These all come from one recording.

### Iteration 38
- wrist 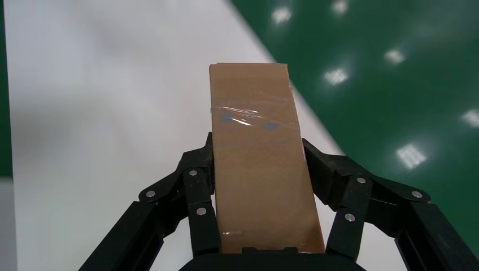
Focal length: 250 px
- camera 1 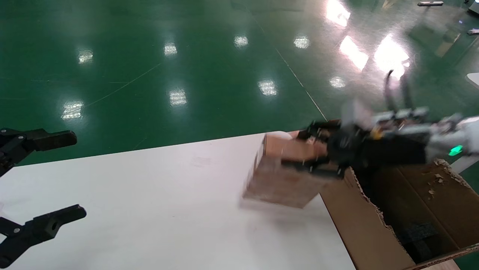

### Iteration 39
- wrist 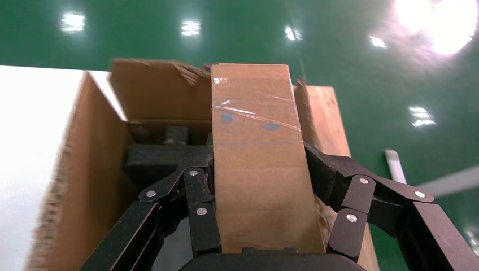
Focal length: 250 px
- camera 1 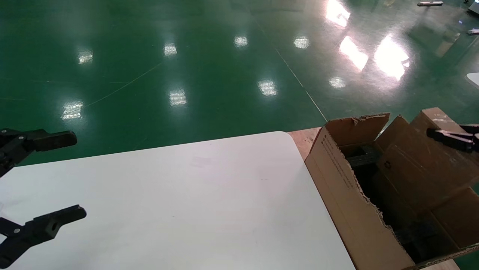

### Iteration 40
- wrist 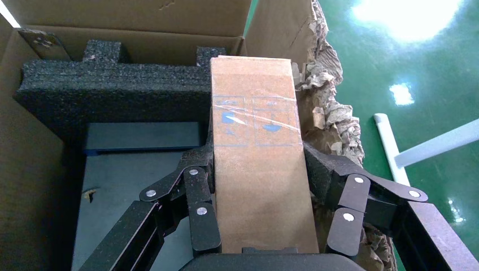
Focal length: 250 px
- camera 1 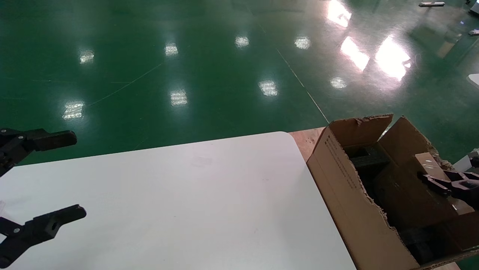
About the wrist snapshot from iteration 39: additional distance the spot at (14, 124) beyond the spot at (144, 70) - 9.7 centimetres.
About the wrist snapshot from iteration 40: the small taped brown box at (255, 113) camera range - 14.5 centimetres.
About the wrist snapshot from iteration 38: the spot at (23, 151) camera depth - 42.7 centimetres.
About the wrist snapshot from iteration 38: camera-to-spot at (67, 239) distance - 37.0 centimetres.
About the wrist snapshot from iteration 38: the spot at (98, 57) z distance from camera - 56.4 centimetres.
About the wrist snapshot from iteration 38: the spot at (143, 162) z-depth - 44.1 centimetres.
